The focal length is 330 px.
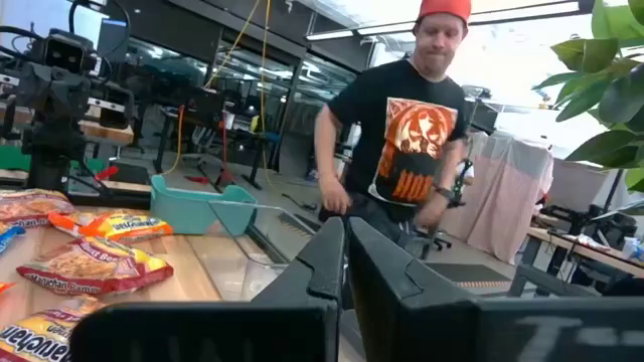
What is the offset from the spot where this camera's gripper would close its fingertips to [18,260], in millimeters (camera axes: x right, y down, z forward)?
(-385, 82, 297)

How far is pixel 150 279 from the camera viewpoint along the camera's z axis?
1.393ft

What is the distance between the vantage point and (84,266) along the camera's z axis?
385 mm

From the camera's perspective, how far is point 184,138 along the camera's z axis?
438.5 cm

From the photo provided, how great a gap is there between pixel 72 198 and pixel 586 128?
16.731ft

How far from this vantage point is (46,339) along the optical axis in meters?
0.266

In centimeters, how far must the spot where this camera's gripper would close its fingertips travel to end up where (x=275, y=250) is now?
55.7

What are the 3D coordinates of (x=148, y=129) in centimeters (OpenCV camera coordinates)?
(-221.5, -67.0, 425.3)

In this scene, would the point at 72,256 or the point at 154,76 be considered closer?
the point at 72,256

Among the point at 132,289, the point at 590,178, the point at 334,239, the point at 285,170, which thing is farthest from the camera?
the point at 285,170

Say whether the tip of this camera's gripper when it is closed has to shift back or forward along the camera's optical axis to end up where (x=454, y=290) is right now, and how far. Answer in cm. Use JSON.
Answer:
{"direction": "back", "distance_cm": 4.7}

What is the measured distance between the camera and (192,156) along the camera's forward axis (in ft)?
15.595

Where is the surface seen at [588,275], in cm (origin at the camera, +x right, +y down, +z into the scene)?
(184.9, 64.8, 223.2)

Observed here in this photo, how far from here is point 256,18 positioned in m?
4.715

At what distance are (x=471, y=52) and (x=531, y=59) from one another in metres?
0.730

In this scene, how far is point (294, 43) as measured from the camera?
5038mm

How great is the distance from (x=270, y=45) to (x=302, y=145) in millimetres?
1606

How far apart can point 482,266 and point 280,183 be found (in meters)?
3.098

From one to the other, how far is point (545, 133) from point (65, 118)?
203.60 inches

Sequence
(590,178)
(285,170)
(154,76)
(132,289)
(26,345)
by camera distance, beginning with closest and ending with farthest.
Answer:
(26,345)
(132,289)
(590,178)
(154,76)
(285,170)

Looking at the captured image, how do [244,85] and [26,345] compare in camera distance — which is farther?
[244,85]

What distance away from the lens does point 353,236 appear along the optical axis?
91mm

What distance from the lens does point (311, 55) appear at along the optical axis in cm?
520.4

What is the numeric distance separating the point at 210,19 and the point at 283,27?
1.059 metres

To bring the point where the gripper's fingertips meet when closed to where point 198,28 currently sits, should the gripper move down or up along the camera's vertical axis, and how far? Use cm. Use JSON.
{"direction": "up", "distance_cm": 203.7}

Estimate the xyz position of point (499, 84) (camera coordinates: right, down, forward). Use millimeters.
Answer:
(2532, -1343, 4577)

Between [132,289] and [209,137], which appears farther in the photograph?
[209,137]
